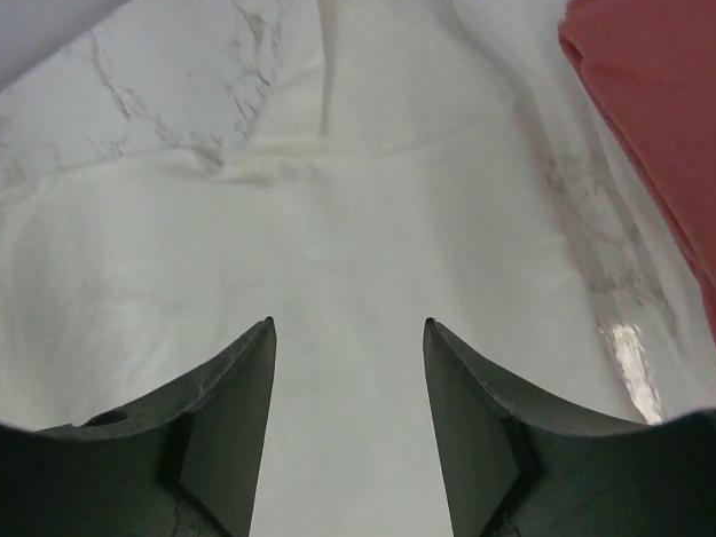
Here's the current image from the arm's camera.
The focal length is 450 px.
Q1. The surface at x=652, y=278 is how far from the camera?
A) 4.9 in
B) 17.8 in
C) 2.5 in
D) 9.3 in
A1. D

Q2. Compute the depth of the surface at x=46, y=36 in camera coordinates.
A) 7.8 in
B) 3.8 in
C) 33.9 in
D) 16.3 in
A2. D

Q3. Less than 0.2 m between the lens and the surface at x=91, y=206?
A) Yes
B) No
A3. B

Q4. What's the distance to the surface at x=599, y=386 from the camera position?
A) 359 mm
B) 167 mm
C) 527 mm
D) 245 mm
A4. D

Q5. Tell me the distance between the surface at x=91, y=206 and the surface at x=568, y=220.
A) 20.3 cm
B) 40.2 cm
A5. B

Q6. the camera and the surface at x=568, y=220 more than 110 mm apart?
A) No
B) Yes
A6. B

